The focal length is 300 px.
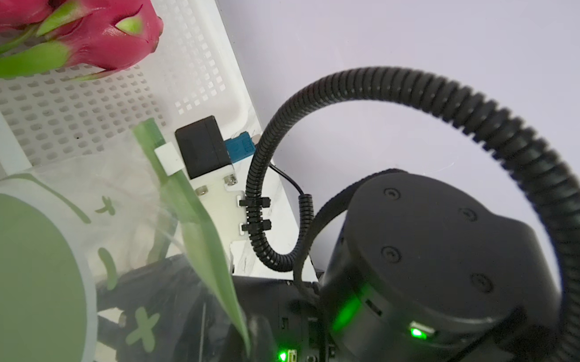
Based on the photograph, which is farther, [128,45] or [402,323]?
[128,45]

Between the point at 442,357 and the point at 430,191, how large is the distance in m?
0.056

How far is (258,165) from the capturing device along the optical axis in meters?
0.171

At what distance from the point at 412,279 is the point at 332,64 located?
1.689ft

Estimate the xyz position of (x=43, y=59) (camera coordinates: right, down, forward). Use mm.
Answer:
(-207, -95, 221)

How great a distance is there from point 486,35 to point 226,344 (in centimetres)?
53.7

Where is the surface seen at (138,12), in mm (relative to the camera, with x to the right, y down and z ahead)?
(-148, -154, 267)

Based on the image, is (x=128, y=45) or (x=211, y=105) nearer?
(x=128, y=45)

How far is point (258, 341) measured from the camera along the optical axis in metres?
0.081

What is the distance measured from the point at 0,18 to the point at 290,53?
18.31 inches

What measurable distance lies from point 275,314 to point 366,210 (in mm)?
73

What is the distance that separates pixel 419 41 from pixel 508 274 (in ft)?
1.543

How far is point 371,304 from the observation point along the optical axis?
0.111 metres

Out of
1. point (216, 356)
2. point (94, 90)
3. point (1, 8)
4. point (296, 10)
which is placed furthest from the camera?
point (296, 10)

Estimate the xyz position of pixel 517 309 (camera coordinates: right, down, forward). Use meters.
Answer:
(0.069, 0.037, 0.104)

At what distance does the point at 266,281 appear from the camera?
174mm

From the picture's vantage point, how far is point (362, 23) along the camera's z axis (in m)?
0.521

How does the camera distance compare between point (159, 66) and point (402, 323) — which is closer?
point (402, 323)

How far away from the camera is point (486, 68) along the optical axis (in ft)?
1.546

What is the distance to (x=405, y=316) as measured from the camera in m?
0.102

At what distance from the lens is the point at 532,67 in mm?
451

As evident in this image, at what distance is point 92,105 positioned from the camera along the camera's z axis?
0.999ft

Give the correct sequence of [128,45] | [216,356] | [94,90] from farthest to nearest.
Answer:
[94,90] > [128,45] > [216,356]
